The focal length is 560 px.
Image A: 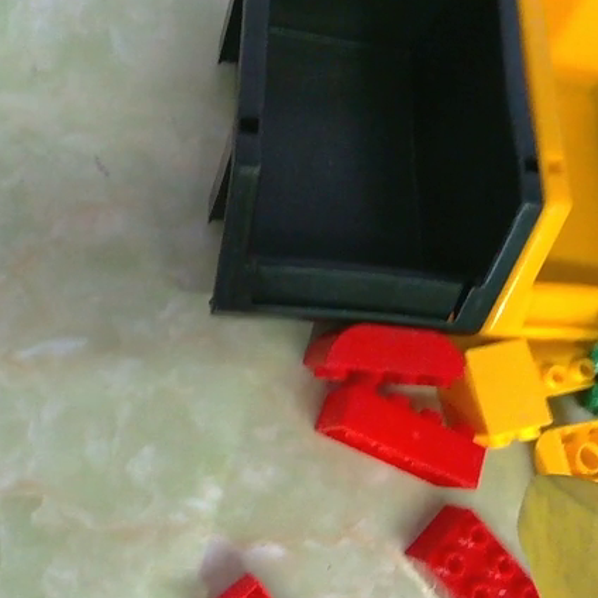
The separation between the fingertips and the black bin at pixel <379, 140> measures 0.24 m.
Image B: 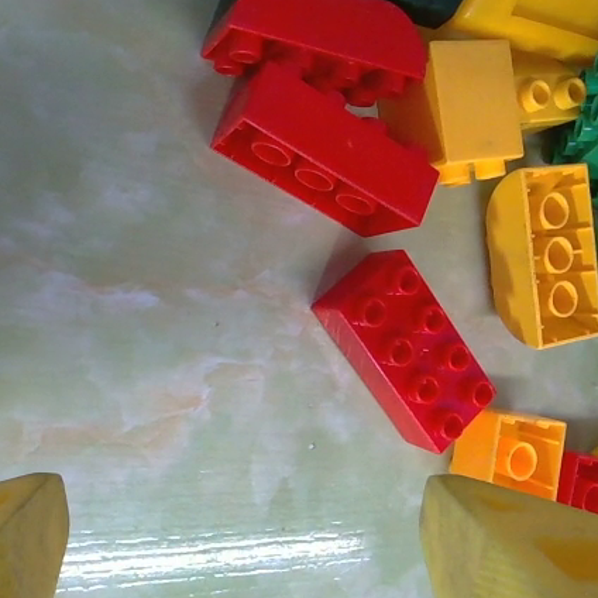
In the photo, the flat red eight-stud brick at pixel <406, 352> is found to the right of the gripper.
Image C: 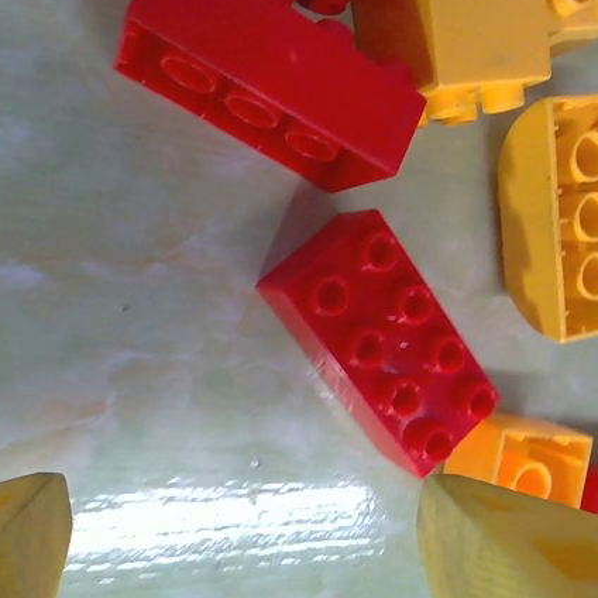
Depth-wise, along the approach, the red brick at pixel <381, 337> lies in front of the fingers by 0.04 m.
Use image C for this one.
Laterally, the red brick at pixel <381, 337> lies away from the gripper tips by 0.03 m to the right.
